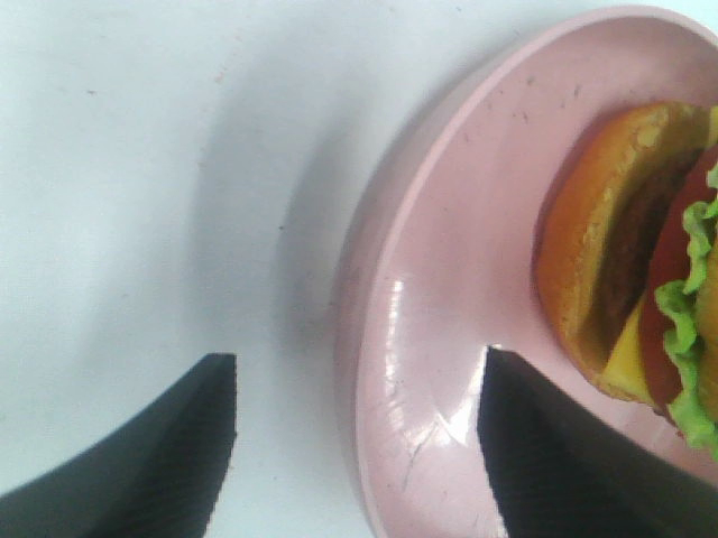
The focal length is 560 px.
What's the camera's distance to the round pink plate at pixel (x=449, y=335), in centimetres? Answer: 18.9 centimetres
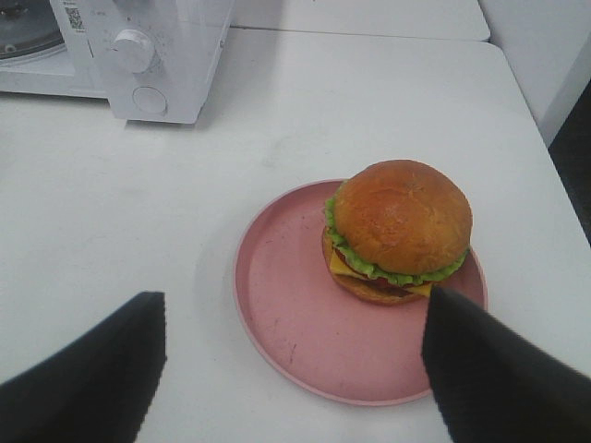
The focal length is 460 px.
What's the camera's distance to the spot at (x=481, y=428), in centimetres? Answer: 9.1 centimetres
